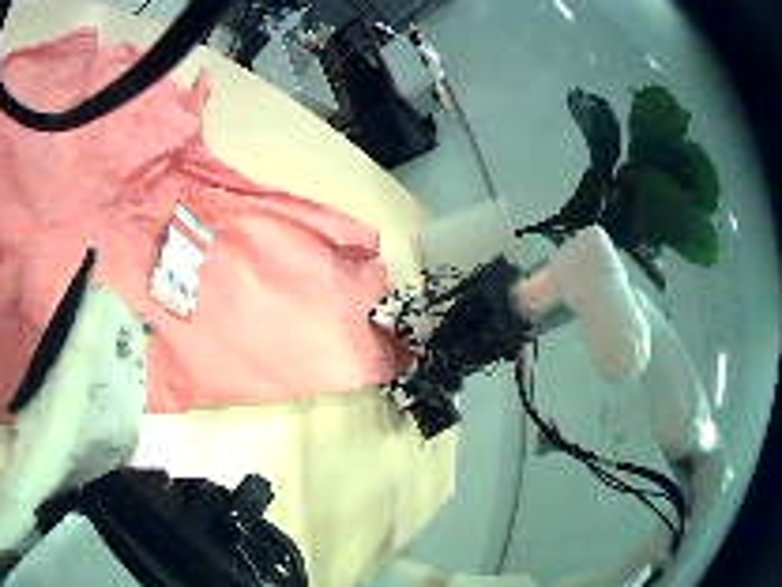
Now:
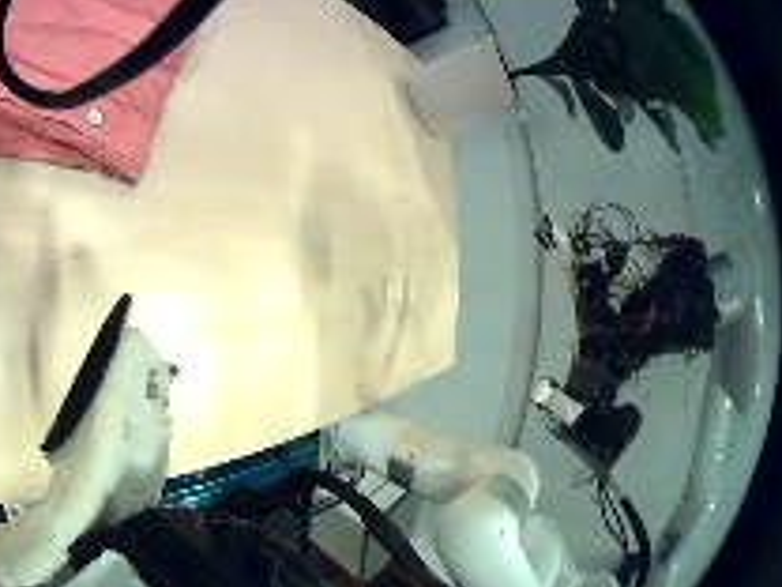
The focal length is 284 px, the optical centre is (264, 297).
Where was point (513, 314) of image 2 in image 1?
[501, 423]
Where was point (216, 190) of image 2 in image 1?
[294, 426]
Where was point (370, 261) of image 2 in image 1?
[400, 439]
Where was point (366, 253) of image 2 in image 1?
[397, 434]
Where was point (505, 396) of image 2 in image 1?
[498, 497]
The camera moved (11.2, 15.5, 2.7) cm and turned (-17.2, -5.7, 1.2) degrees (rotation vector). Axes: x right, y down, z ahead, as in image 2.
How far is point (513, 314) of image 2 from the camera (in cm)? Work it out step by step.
Same point in image 1: (501, 423)
Lens distortion: too large to triangulate
Estimated depth: about 80.8 cm
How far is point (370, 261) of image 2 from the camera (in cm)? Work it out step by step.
Same point in image 1: (400, 439)
Lens distortion: too large to triangulate
Estimated depth: about 41.2 cm
